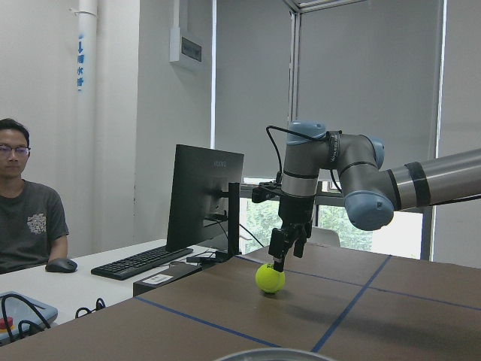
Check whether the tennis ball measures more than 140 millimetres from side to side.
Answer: No.
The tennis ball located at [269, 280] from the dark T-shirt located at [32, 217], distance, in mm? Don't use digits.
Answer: One thousand three hundred ten millimetres.
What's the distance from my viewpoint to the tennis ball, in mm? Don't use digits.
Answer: Seven hundred eighty-five millimetres.
